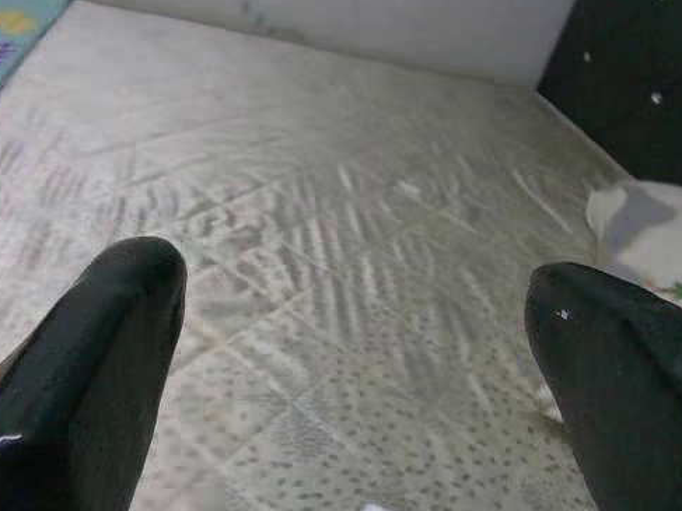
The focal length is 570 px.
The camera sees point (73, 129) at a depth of 33in.
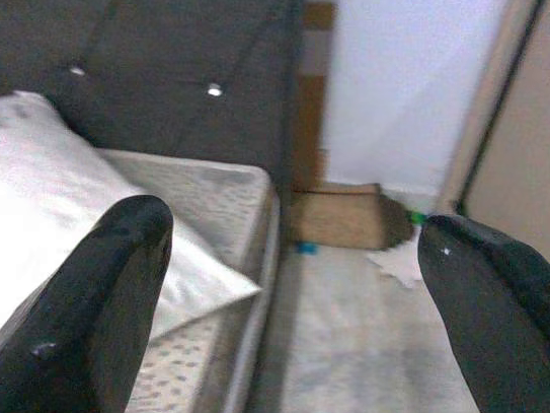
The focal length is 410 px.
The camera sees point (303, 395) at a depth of 36in.
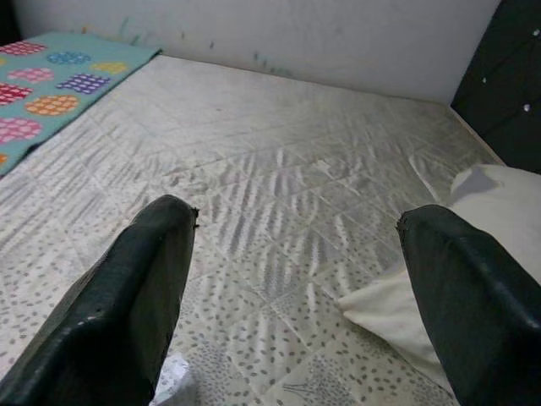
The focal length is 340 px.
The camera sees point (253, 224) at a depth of 27in.
